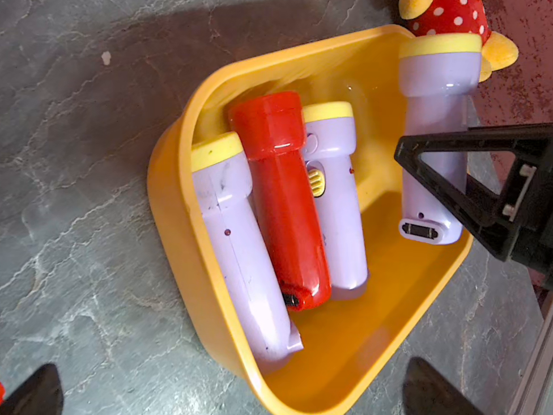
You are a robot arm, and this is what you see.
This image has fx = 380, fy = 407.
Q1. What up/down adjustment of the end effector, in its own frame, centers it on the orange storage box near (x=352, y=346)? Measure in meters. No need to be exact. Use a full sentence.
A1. The TCP, moving up or down in the tool frame to center on the orange storage box near (x=352, y=346), needs to go 0.10m down.

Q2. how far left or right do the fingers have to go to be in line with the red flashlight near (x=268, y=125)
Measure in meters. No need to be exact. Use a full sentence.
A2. The lateral shift required before the jaws line up with the red flashlight near (x=268, y=125) is 0.02m to the right.

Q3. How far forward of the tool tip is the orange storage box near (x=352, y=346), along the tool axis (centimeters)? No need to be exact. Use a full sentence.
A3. The approach-axis offset between the TCP and the orange storage box near (x=352, y=346) is 9cm.

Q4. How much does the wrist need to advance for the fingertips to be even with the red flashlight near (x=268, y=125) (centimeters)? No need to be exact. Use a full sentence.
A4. Projected onto the approach axis, the distance from the fingertips to the red flashlight near (x=268, y=125) comes to 14cm.

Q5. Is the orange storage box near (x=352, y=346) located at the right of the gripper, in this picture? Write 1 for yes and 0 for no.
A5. 1

